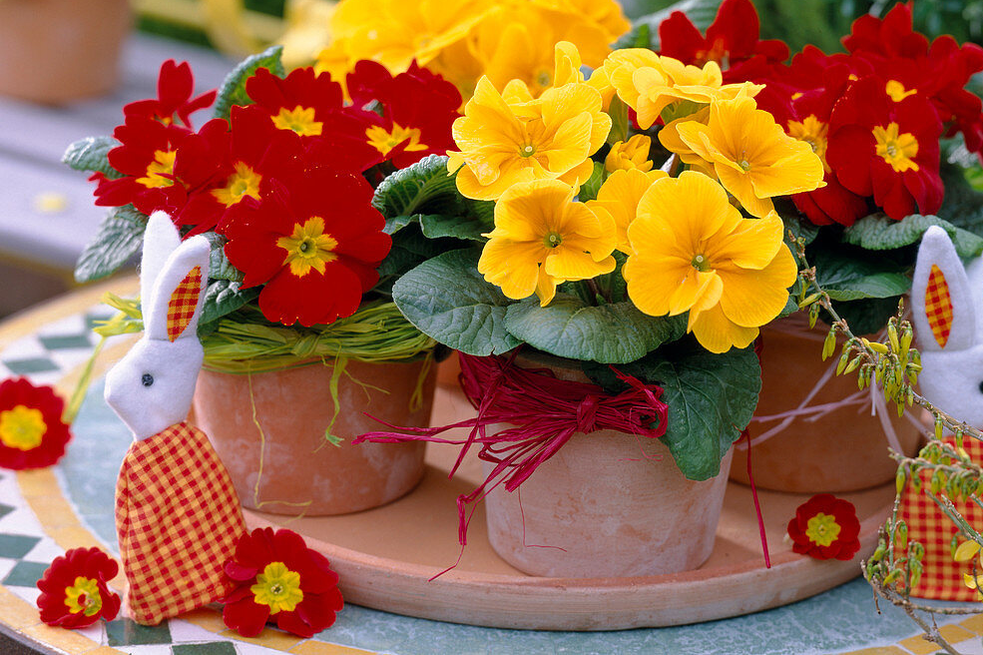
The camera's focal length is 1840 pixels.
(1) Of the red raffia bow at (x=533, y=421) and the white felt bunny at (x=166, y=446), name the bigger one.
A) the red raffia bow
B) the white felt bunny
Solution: B) the white felt bunny
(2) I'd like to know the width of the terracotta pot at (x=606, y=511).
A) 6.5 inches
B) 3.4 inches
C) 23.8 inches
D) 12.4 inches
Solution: B) 3.4 inches
